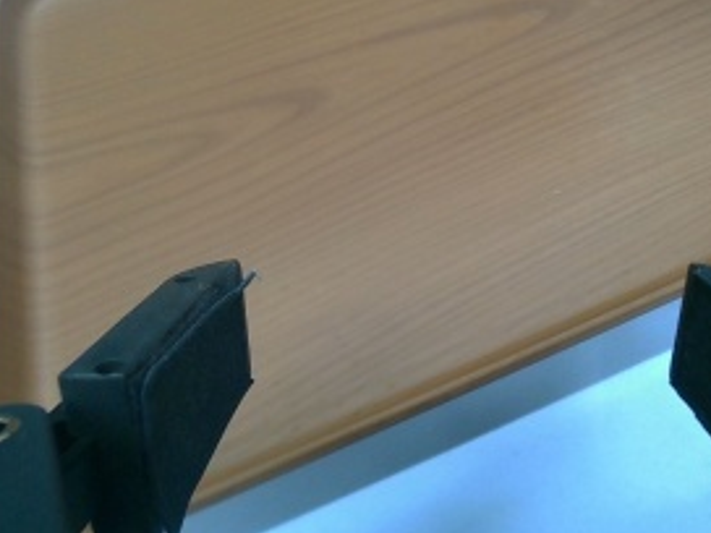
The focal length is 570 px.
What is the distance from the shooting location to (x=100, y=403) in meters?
0.068

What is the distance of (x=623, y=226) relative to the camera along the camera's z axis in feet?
0.518

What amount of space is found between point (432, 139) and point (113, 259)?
0.360ft

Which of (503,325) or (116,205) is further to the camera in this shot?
(116,205)

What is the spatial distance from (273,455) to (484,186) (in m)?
0.099

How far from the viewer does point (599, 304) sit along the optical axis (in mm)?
148

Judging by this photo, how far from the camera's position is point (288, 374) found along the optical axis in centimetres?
15.5

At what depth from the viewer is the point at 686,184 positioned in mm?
161

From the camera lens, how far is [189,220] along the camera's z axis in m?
0.190

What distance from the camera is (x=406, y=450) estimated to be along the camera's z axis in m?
0.140

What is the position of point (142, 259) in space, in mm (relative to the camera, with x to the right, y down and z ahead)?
(-67, -2, 185)

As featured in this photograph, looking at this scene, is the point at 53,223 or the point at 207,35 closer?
the point at 53,223

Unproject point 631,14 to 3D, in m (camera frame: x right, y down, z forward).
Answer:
(0.102, -0.093, 0.200)

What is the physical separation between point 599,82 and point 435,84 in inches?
2.23

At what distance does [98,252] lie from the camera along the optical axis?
0.624ft

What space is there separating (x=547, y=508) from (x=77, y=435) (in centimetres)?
10.4

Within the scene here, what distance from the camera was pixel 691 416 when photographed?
13.2cm

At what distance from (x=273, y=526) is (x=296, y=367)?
0.040 metres

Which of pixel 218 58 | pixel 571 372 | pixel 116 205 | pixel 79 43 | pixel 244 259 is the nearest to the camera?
pixel 571 372

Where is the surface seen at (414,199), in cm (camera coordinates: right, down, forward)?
(1.9, -2.1, 17.7)

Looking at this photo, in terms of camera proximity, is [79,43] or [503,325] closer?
[503,325]

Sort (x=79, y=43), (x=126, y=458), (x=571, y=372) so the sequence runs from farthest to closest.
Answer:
1. (x=79, y=43)
2. (x=571, y=372)
3. (x=126, y=458)
